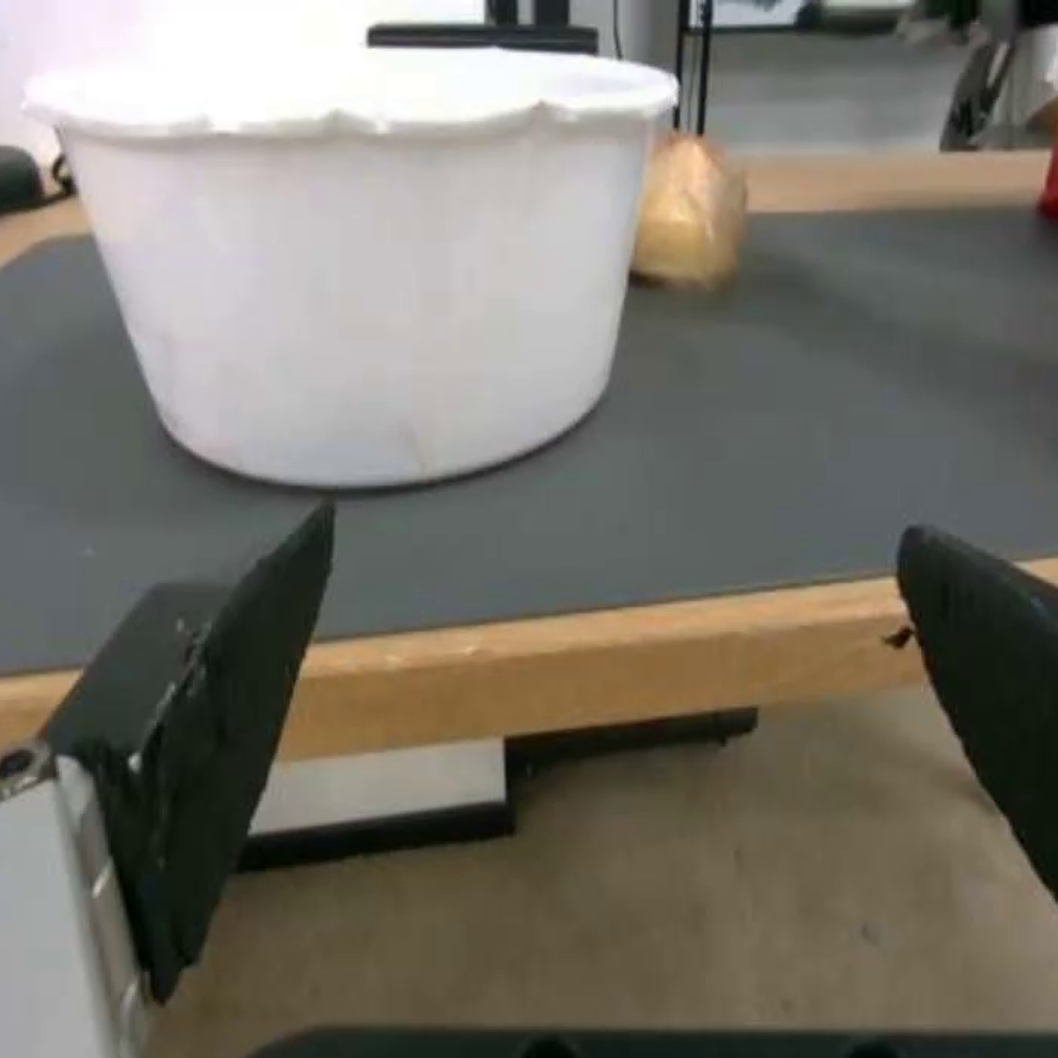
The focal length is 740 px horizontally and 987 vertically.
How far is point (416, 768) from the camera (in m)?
1.118
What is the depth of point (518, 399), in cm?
25.1
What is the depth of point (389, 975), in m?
1.001
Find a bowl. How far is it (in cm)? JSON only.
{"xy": [358, 257], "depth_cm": 20.8}
